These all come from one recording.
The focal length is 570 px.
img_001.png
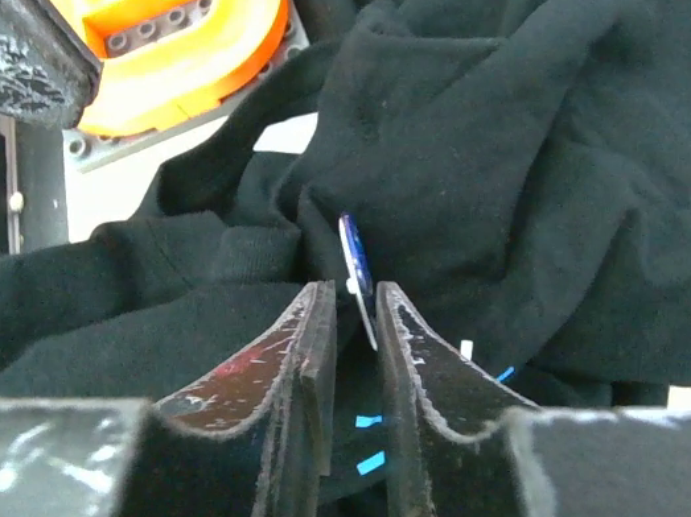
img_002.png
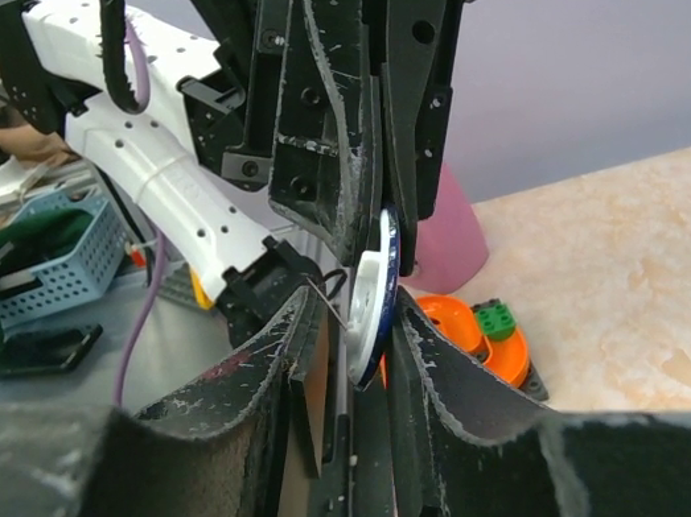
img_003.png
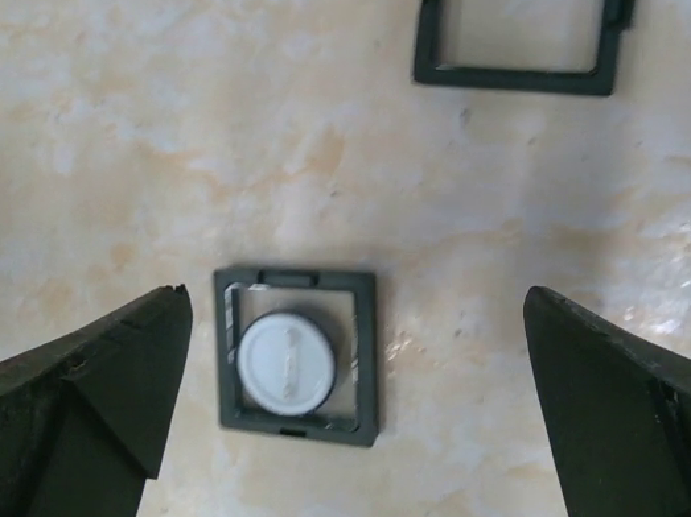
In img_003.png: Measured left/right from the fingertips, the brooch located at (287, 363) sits 2.8 centimetres to the left.
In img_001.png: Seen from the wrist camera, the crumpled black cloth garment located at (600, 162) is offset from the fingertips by 8.0 centimetres to the right.
